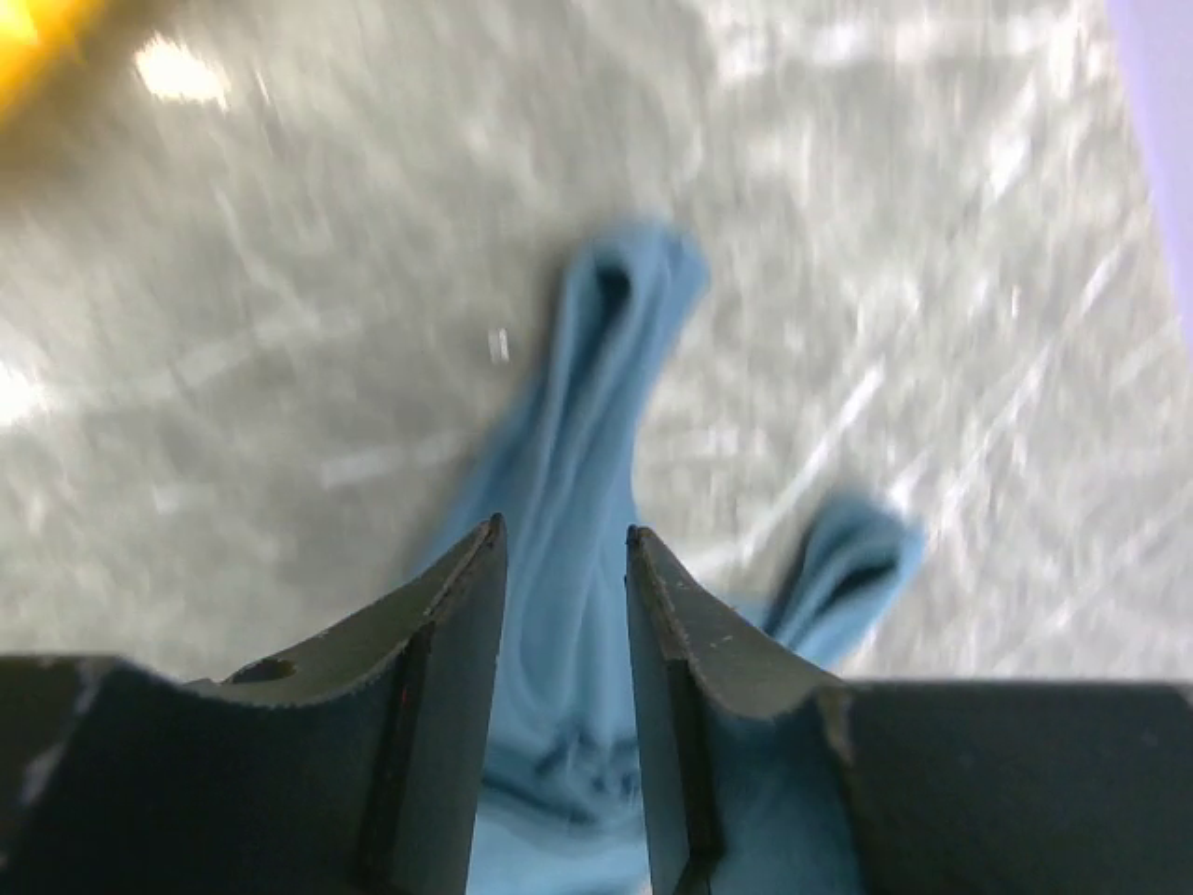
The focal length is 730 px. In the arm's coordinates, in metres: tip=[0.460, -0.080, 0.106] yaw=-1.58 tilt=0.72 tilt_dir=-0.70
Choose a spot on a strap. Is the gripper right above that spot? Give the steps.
Strap: pixel (601, 399)
Where the gripper would land: (430, 418)
Gap right in the picture ≈ 0.053 m
Gap up in the picture ≈ 0.002 m
Picture right, in the arm's axes = (cos(yaw), sin(yaw)) = (cos(-1.58), sin(-1.58)) = (-0.009, -1.000)
Picture up, in the arm's axes = (-sin(yaw), cos(yaw)) = (1.000, -0.009)
Move = gap right × picture right + gap up × picture up = 0.053 × (-0.009, -1.000) + 0.002 × (1.000, -0.009) = (0.002, -0.053) m
Target = tip + move = (0.460, -0.080) + (0.002, -0.053) = (0.462, -0.133) m
Length of the move = √(0.002² + (-0.053)²) = 0.053 m
Lined up (within 0.02 m)? 0.053 ≥ 0.02, so no
